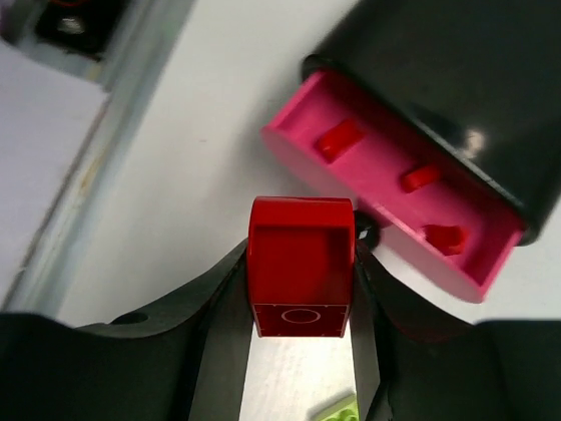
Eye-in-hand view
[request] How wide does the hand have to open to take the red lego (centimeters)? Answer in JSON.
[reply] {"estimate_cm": 3.3}
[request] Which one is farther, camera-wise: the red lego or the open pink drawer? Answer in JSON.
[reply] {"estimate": "open pink drawer"}
